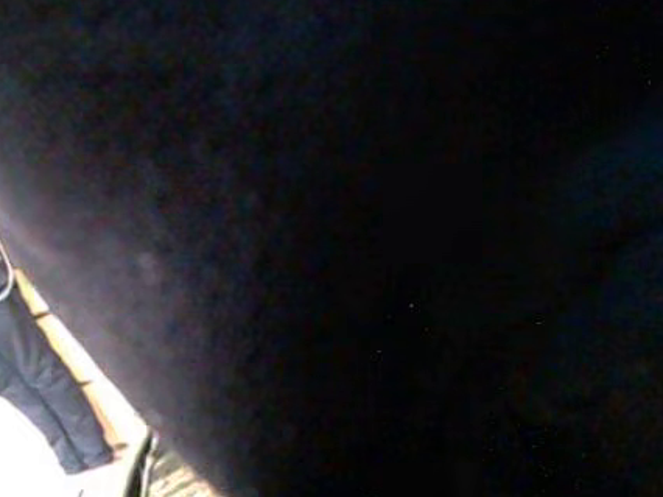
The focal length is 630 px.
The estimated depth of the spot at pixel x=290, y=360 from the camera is 6.9cm.
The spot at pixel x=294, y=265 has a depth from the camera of 6.9cm.
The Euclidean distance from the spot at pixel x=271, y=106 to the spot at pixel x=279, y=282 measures 1.9cm.
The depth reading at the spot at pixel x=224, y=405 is 6.9cm.
